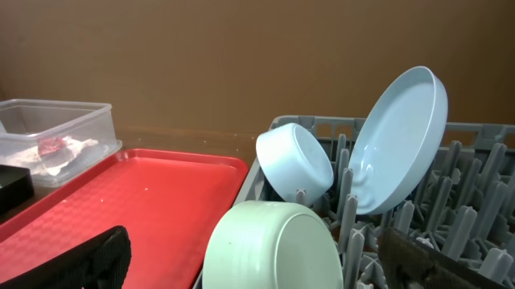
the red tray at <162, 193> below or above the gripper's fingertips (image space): above
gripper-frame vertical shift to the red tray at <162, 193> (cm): down 18.6
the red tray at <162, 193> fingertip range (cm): 37.9
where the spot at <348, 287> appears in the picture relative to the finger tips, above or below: below
